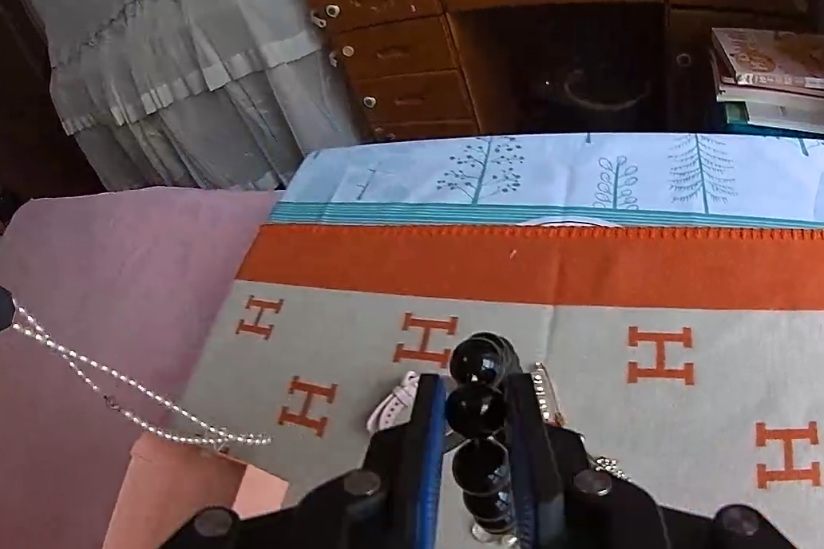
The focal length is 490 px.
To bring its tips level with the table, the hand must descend 19 cm.
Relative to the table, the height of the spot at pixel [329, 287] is 0 cm.
